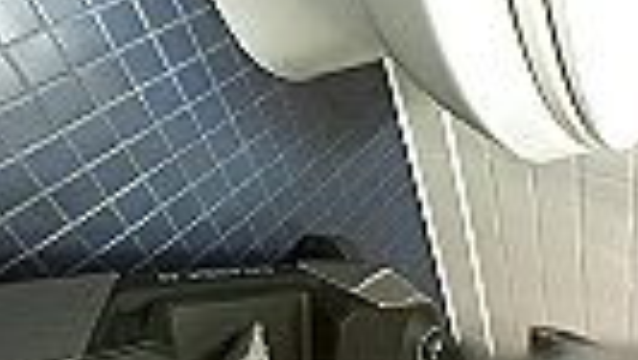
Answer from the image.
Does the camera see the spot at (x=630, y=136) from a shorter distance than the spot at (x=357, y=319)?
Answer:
Yes.
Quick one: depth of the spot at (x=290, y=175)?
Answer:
75 centimeters.
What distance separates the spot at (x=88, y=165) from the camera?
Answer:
52 centimeters.
